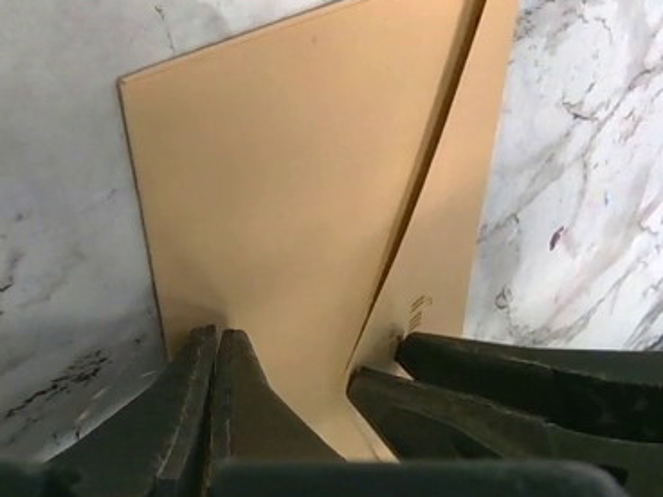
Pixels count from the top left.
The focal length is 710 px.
Estimate how far from the lens pixel (224, 274) is. Reply in plain English. From where the picture was taken, pixel (224, 274) is about 14.6 cm away.
Estimate how far from the lens pixel (317, 98) is. Reply in plain English. From where the picture was taken, pixel (317, 98) is about 14.4 cm away.
Estimate how far from the lens pixel (494, 26) is. Reply in plain English. From where the picture was taken, pixel (494, 26) is about 18.0 cm away.
Estimate how far from the lens pixel (325, 337) is. Reply in plain English. From where the picture was taken, pixel (325, 337) is about 18.5 cm away.
